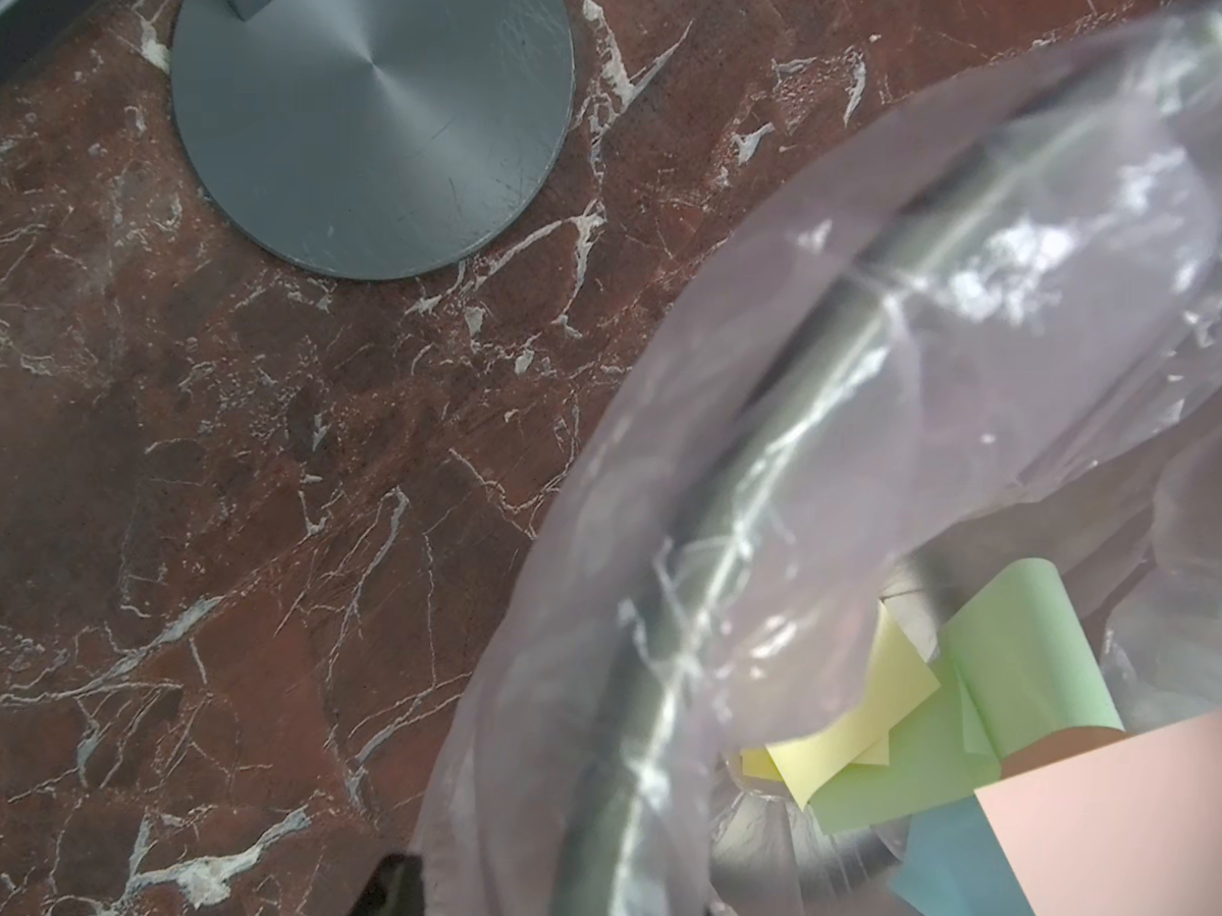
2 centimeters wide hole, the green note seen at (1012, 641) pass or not no
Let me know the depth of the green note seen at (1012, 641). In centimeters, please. Looks like 22.0 centimeters.
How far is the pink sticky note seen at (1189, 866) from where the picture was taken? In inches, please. It's 6.9 inches away.
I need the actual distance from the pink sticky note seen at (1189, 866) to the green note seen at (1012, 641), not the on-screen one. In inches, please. My estimate is 2.6 inches.
